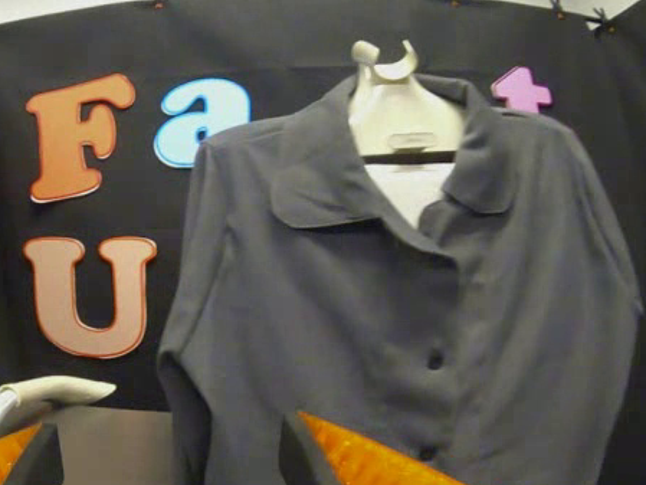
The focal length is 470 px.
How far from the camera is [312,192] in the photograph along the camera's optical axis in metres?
0.413

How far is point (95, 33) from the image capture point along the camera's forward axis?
1021 mm

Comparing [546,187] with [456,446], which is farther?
[546,187]

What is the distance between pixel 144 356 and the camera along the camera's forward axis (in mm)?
1014

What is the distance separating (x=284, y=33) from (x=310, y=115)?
2.599 ft

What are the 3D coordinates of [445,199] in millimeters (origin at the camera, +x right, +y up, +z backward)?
(115, 44, -425)

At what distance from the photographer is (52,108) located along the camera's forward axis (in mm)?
982

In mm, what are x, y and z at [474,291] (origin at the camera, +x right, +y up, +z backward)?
(140, -49, -413)

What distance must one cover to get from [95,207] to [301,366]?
82.1cm

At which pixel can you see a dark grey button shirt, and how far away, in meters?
(387, 330), 0.399 meters

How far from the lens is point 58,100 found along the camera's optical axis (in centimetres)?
98.5

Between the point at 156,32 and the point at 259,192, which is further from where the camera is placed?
the point at 156,32

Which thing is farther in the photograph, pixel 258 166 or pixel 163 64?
pixel 163 64

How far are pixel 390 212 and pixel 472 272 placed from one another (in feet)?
0.327

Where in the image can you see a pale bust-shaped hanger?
(399,114)

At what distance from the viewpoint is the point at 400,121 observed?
45.9 cm

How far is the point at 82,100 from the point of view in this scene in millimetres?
995

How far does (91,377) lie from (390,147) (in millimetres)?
953

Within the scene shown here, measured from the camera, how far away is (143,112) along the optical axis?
1.022m
